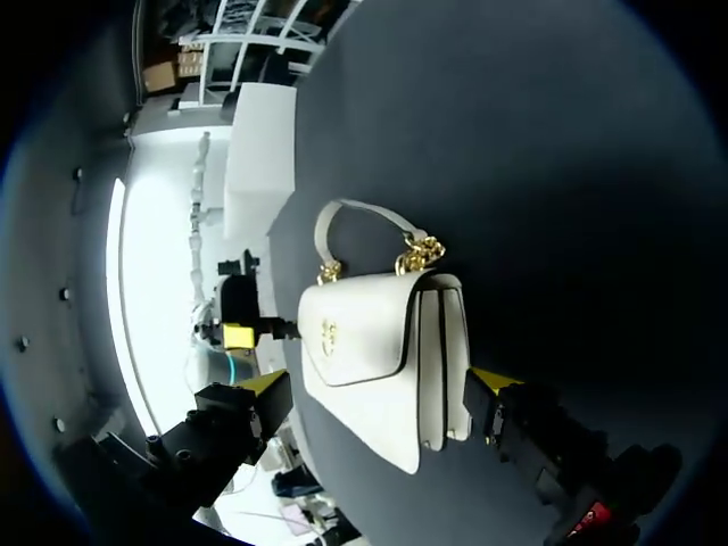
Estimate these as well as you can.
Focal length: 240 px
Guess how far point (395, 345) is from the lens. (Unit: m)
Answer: 0.127
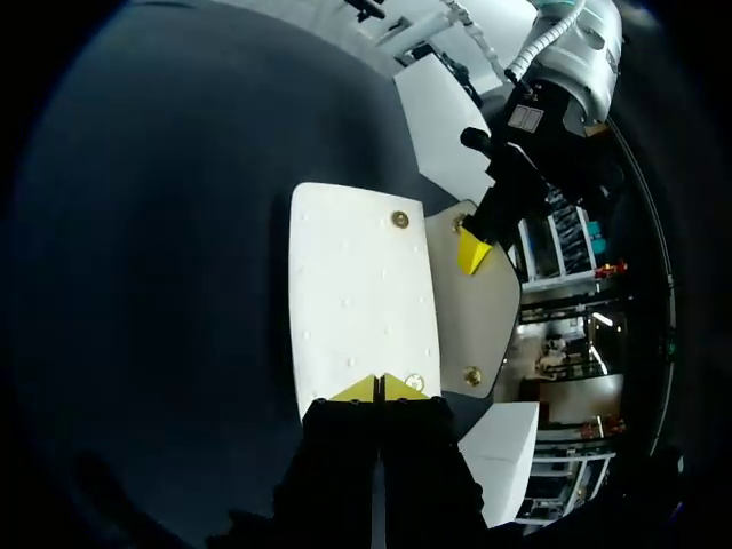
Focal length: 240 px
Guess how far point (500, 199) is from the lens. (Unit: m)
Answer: 0.173
